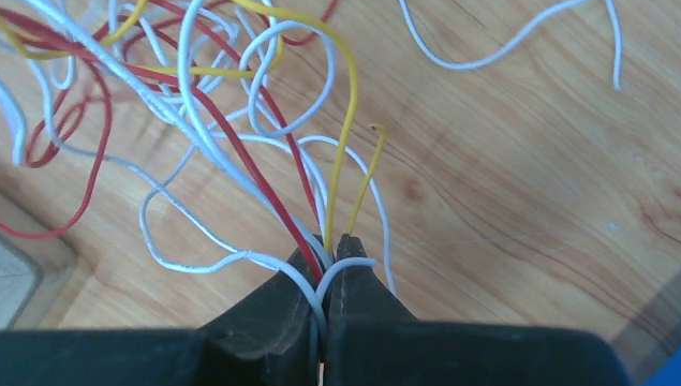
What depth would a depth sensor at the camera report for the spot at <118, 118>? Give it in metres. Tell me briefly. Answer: About 0.202 metres from the camera.
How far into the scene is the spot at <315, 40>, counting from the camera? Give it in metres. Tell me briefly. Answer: The depth is 0.189 metres.
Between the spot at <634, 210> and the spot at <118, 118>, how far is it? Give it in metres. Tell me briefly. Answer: It comes to 0.223 metres.
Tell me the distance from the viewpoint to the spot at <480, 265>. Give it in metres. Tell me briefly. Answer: Approximately 0.197 metres.
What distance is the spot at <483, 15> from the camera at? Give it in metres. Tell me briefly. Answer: Roughly 0.181 metres from the viewpoint.
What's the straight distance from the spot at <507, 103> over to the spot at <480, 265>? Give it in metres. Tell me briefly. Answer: It's about 0.069 metres.
